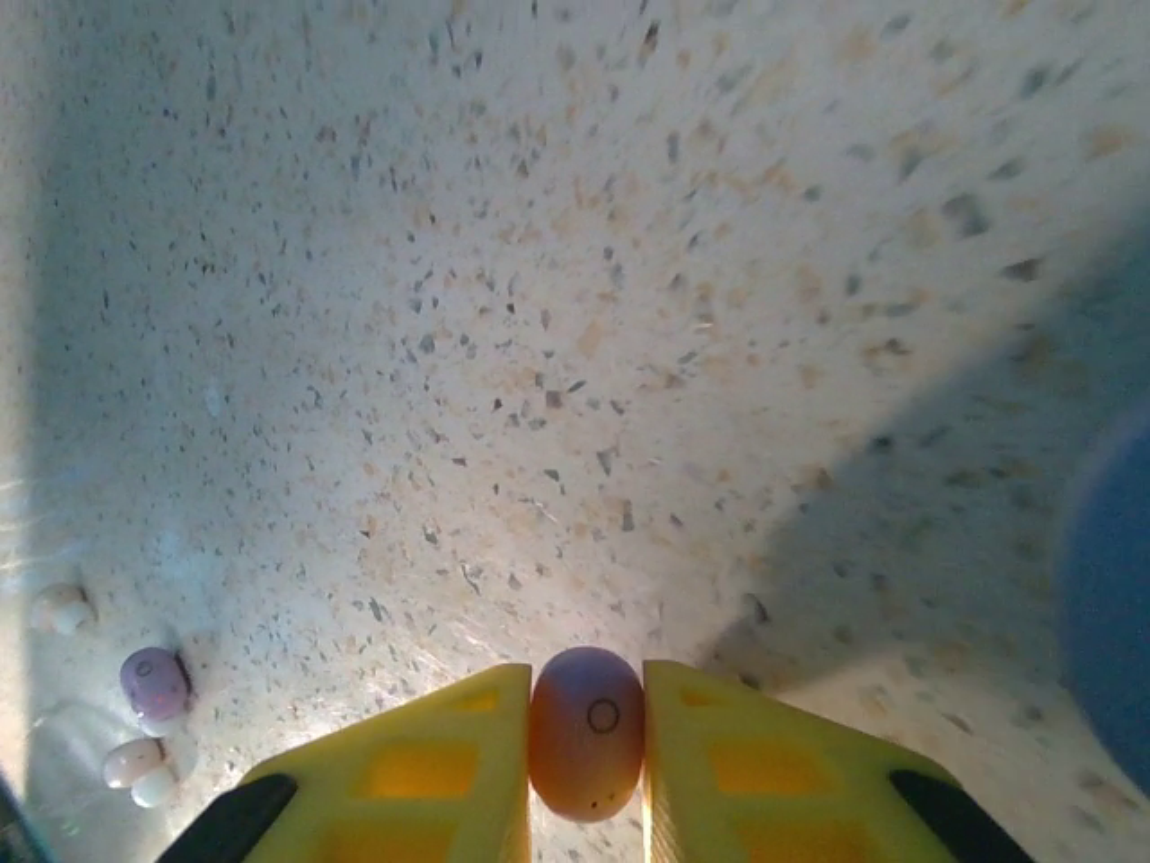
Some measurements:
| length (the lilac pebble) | 2.2 centimetres. |
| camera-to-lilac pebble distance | 20.4 centimetres. |
